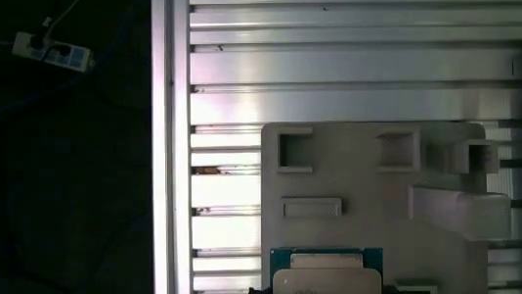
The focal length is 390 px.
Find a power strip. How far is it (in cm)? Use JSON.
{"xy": [75, 59], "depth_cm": 117.1}
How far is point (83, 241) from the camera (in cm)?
116.6
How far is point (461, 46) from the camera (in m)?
0.38
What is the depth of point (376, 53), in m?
0.38
